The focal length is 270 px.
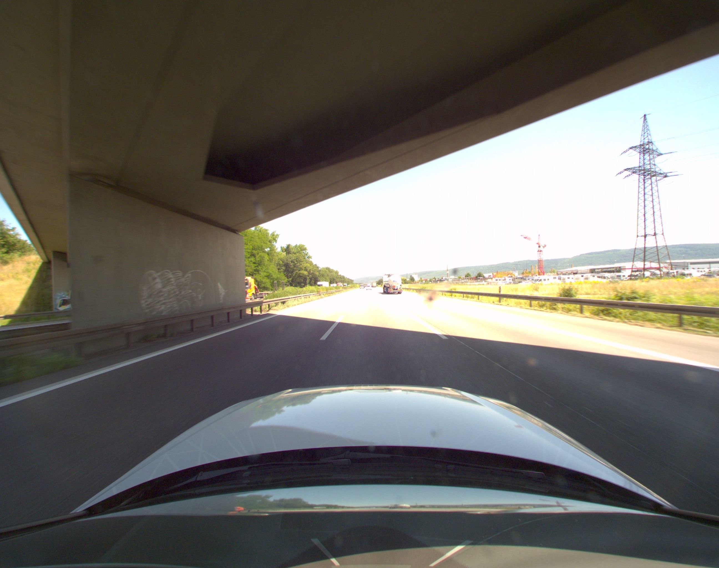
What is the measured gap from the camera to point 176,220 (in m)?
10.3

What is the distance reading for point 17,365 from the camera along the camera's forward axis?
5017 mm

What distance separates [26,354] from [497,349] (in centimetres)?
974

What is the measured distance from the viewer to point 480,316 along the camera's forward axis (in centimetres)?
1226

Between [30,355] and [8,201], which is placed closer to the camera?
[30,355]

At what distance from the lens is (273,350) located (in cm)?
639

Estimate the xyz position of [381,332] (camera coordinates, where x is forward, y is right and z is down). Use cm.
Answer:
(850, 53, 156)

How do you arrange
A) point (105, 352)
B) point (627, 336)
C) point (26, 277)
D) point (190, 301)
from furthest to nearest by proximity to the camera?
point (26, 277) > point (190, 301) > point (627, 336) > point (105, 352)

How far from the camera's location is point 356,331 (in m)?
8.88

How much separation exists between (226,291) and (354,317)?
265 inches

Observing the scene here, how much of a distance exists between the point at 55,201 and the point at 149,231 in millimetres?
7344

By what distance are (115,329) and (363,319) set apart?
8234 mm

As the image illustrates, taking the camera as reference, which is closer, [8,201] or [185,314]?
[185,314]

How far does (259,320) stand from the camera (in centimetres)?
1215

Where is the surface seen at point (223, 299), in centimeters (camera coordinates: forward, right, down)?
(1355, -711, 87)

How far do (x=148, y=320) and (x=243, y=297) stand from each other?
26.0 ft

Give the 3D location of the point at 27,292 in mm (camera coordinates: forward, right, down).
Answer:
(26079, -32694, 943)

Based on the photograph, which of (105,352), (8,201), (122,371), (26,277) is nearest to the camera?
(122,371)

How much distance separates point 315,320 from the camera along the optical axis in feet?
38.2

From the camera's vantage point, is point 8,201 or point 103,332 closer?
point 103,332

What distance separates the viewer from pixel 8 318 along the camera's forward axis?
1900 centimetres

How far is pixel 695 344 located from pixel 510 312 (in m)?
7.19

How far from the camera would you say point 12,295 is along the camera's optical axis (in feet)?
81.0
